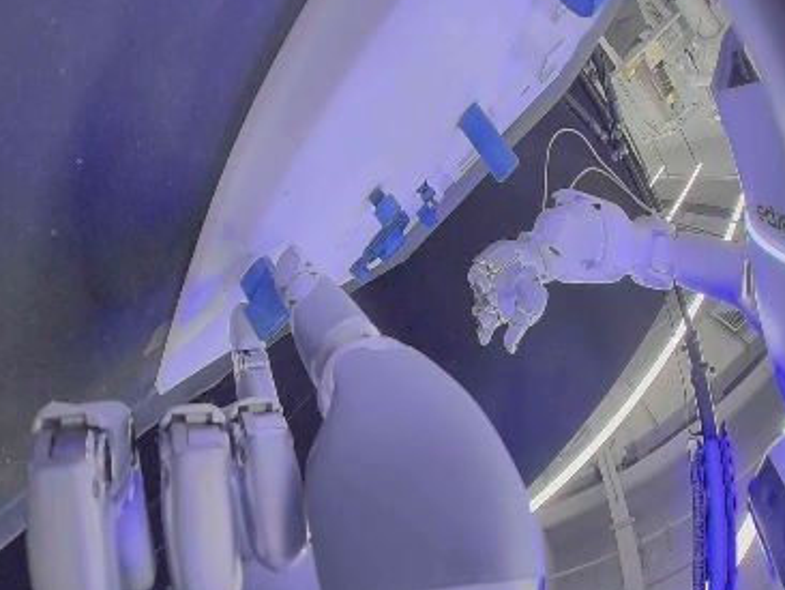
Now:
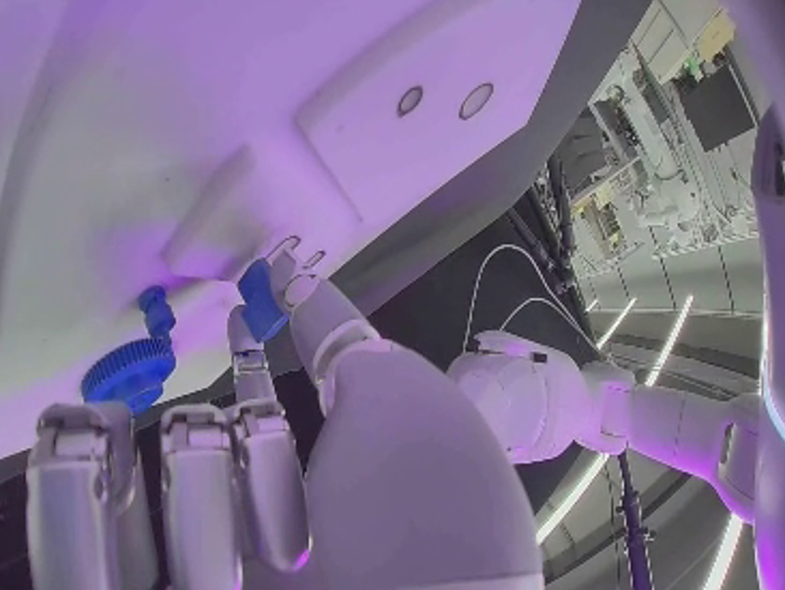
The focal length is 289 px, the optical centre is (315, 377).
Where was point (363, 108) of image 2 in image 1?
[512, 98]
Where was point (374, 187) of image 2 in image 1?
[503, 121]
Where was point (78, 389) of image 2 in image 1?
[366, 242]
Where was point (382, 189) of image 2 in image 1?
[505, 120]
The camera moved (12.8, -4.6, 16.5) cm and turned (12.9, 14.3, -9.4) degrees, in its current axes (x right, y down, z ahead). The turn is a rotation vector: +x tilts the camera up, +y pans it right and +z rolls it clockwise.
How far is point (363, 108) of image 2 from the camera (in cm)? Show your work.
Same point in image 1: (512, 98)
Lens distortion: too large to triangulate
Depth by eye ~ 8.4 cm
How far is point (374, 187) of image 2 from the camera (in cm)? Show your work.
Same point in image 1: (503, 121)
Lens distortion: too large to triangulate
Depth by eye ~ 13.8 cm
